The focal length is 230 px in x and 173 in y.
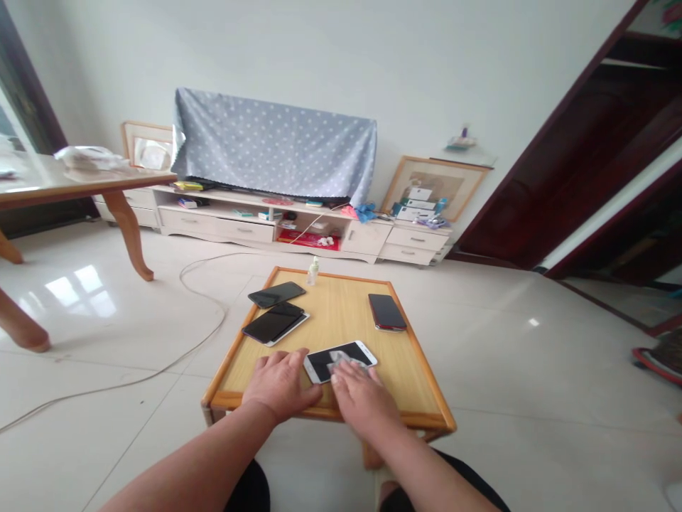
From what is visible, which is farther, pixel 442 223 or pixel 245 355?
pixel 442 223

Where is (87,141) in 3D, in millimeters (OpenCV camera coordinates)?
(-2102, -1265, 1732)

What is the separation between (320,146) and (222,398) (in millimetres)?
1822

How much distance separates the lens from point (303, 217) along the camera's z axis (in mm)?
2000

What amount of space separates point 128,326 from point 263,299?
88.9cm

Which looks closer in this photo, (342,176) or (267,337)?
(267,337)

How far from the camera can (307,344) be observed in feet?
1.62

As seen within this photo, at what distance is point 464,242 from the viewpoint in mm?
2270

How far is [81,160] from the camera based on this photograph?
2.464 ft

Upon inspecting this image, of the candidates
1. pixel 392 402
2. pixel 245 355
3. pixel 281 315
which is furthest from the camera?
pixel 281 315

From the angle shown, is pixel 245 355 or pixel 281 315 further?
pixel 281 315

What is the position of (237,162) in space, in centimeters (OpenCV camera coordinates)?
(-75.9, -90.4, 162.4)

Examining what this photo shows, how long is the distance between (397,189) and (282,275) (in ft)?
5.36

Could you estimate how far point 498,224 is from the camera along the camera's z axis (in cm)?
222.6

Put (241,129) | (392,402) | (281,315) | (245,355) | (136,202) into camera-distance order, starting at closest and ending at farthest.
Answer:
(392,402), (245,355), (281,315), (241,129), (136,202)

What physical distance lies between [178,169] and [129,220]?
98.8 cm

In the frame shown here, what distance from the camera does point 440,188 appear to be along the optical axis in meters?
2.03

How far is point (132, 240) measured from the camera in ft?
3.41

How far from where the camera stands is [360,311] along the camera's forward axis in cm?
65.3

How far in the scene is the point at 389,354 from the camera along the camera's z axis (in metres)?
0.52

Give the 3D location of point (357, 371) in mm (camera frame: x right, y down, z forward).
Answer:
(31, 296, 431)

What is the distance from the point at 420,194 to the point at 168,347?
204.8 centimetres

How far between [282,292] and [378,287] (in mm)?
336
